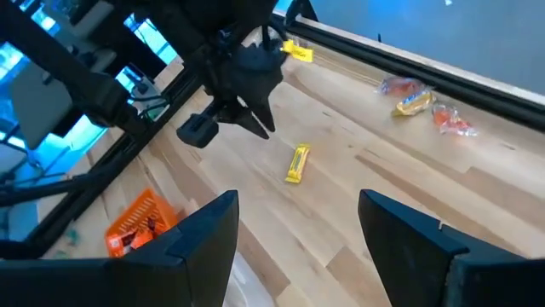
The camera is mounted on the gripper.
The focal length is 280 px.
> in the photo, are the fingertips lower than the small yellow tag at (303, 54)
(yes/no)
Yes
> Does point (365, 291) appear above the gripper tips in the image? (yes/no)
No
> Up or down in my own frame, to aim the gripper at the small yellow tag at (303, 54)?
up
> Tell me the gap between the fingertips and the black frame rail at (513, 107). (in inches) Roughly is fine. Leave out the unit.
13
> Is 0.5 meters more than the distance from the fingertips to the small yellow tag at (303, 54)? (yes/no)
Yes
